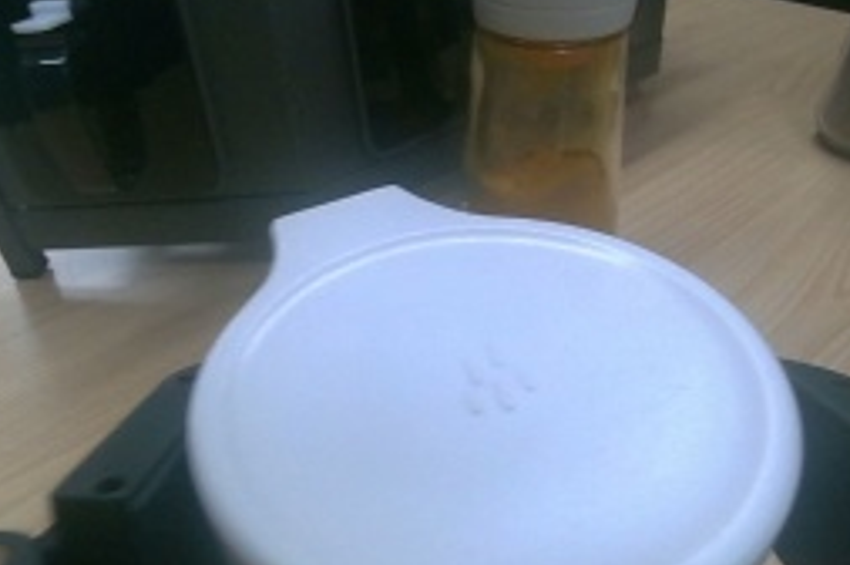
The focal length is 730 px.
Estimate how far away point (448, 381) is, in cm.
7.6
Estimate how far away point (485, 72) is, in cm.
24.0
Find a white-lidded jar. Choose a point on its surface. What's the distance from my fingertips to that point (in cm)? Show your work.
Where the fingertips would meet: at (504, 406), depth ≈ 11.4 cm
White-lidded jar: at (495, 425), depth ≈ 7.2 cm
Ahead = object depth − fingertip depth = 7.2 − 11.4 = -4.2 cm
Right of the fingertips ≈ -0.4 cm
Down from the fingertips ≈ -0.1 cm
Total distance = √(ahead² + right² + down²) = √((-4.2)² + (-0.4)² + (-0.1)²) = 4.2 cm
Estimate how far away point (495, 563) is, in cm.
6.0
